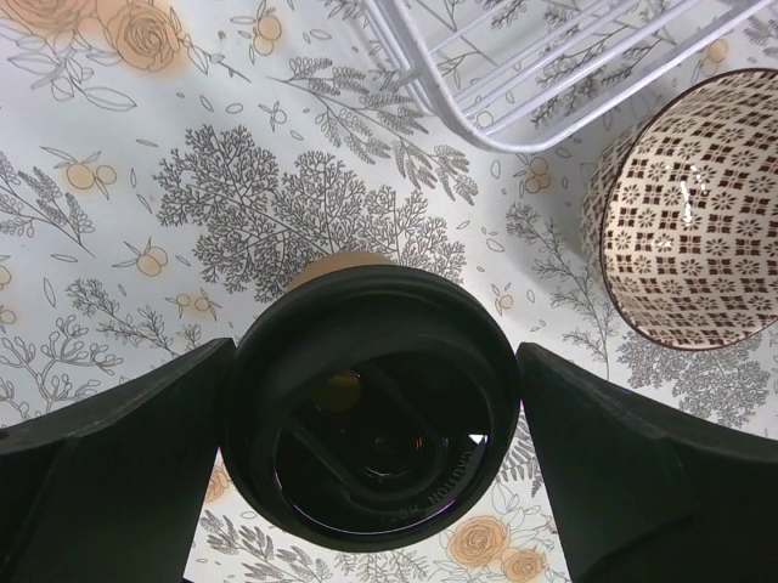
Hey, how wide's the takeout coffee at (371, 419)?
Approx. 8.6 centimetres.
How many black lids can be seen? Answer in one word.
One
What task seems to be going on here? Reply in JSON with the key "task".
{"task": "Gripping or releasing a cup with a black lid"}
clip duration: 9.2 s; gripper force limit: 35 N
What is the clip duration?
The clip duration is 9.2 s.
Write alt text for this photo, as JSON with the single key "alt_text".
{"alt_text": "A cup with a black lid between two dark gripper fingers, on a white surface printed with plants and orange flowers, near a brown patterned cup or bowl and a white wire rack."}
